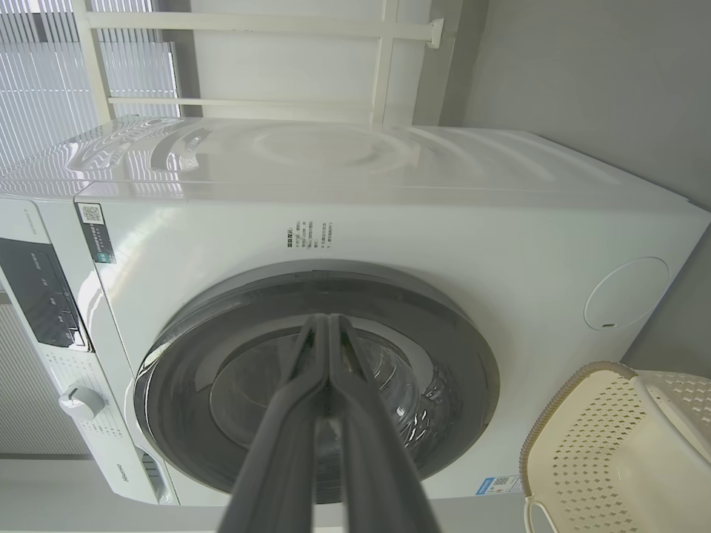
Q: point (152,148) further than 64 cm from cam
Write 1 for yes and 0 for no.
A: 0
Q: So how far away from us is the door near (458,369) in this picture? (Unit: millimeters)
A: 430 mm
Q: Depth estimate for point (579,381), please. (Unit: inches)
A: 18.3 in
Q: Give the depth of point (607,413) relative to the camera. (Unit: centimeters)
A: 50.6 cm
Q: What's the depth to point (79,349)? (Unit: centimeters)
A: 40.7 cm
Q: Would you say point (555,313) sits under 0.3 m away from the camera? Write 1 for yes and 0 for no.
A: 0
